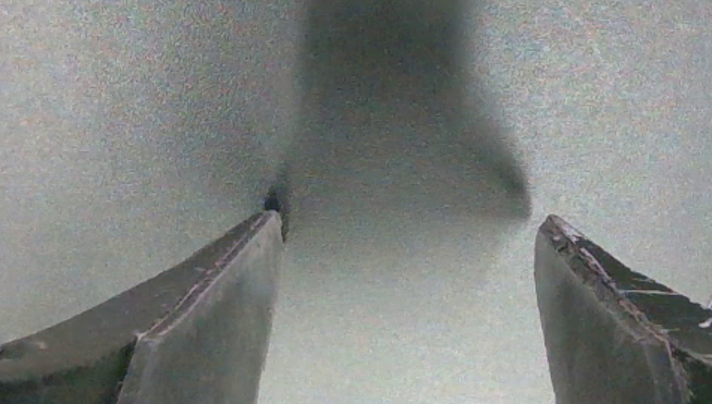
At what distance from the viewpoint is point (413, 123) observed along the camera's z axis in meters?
0.15

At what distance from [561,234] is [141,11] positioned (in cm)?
9.7

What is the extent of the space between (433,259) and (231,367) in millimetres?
65

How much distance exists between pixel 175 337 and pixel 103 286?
84mm

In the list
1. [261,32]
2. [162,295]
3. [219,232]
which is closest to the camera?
[162,295]

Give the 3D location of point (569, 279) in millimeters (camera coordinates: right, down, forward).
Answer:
(38, 14, 115)

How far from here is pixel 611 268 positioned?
10.7cm

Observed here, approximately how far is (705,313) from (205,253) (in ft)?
0.27

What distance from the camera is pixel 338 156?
0.491 feet

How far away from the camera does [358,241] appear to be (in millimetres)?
160

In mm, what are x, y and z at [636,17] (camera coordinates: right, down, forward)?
(62, -41, 136)

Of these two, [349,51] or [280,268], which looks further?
[280,268]

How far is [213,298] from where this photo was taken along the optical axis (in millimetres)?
103

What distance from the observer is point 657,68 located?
14.2 cm

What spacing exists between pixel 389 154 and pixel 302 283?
0.133 ft

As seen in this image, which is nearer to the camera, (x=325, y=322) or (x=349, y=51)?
(x=349, y=51)

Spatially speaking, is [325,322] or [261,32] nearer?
[261,32]

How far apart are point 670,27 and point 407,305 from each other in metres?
0.09

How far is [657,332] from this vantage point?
0.08 meters

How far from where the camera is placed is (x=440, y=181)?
0.503ft

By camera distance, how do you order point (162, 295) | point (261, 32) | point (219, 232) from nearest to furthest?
point (162, 295) < point (261, 32) < point (219, 232)

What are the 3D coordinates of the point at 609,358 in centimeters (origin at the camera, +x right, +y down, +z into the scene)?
(3.7, 2.3, 9.3)

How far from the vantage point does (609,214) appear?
0.522 feet
